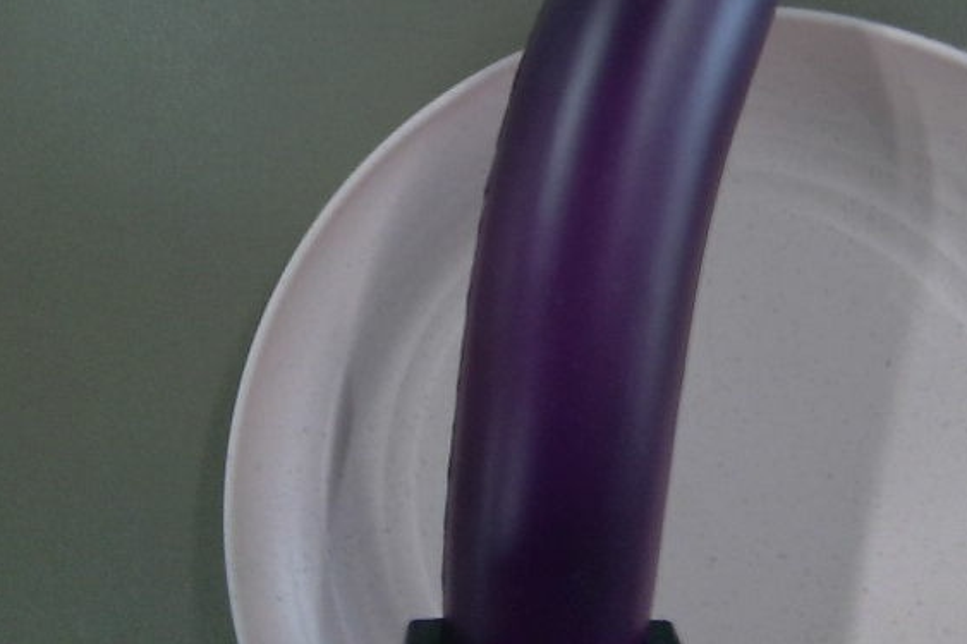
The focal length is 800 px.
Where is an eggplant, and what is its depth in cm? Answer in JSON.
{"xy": [658, 11], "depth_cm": 13.3}
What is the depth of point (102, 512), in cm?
22.9
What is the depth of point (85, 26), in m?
0.247
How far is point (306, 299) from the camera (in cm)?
19.7
